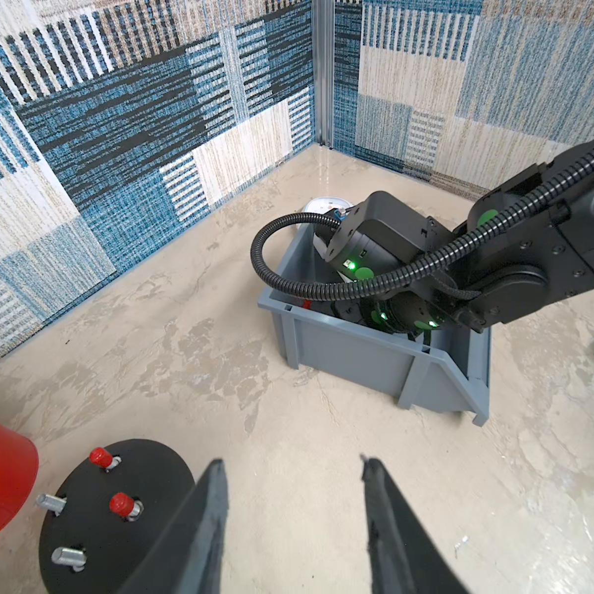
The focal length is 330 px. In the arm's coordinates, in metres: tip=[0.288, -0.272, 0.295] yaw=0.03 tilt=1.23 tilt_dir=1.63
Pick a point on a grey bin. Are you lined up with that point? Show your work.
Grey bin: at (437, 378)
Going straight down, the gripper lands at: (325, 577)
Gap right in the image ≈ 0.117 m
Gap up in the image ≈ 0.133 m
Image right, in the arm's axes = (cos(yaw), sin(yaw)) = (cos(0.03), sin(0.03)) = (1.000, 0.030)
Image up, in the arm's axes = (-sin(yaw), cos(yaw)) = (-0.030, 1.000)
Move = gap right × image right + gap up × image up = 0.117 × (1.000, 0.030) + 0.133 × (-0.030, 1.000) = (0.113, 0.137) m
Goal = tip + move = (0.288, -0.272) + (0.113, 0.137) = (0.401, -0.135) m
Length of the move = √(0.113² + 0.137²) = 0.178 m
Lined up (within 0.02 m)? 0.178 ≥ 0.02, so no
